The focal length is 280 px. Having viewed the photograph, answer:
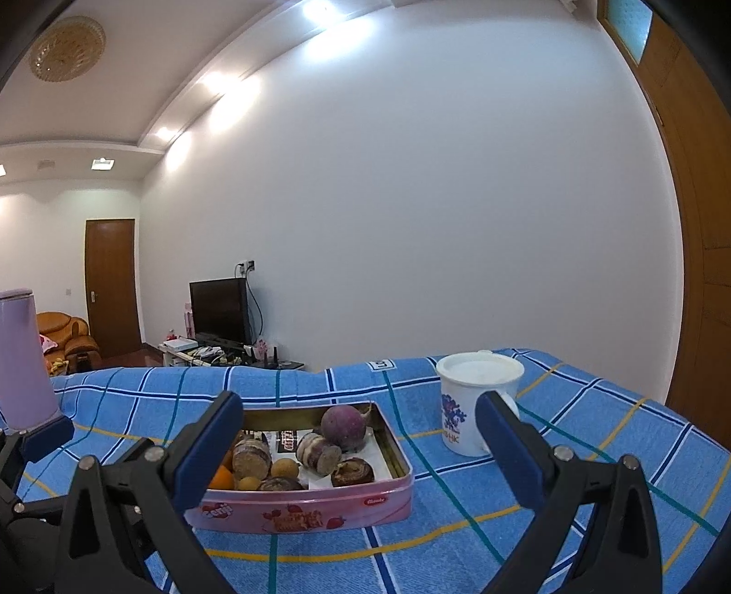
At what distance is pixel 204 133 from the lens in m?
2.184

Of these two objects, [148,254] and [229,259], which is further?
[148,254]

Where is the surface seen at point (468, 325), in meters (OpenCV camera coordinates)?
(0.447, 0.121, 1.165)

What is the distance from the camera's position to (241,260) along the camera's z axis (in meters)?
1.902

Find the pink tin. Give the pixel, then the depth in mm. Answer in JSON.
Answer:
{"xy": [310, 509], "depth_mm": 160}

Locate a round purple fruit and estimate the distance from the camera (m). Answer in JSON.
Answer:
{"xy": [344, 427], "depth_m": 0.270}

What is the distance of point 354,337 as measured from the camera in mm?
1470

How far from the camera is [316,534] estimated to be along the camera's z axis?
0.160 metres

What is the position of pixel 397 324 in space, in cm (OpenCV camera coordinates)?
(15.3, 13.0, 134.2)

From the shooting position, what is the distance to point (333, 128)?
4.679 feet

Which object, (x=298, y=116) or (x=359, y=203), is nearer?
(x=359, y=203)

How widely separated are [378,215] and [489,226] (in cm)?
53.8

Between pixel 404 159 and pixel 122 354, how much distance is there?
14.999 feet

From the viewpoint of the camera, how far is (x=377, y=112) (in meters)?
1.277

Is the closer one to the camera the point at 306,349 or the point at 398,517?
the point at 398,517

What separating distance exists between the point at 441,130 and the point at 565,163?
1.909 ft

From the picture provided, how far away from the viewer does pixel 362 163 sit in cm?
136.0

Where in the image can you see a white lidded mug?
(472, 404)

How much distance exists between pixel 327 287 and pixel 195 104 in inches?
104.67

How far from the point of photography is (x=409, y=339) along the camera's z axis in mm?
1314
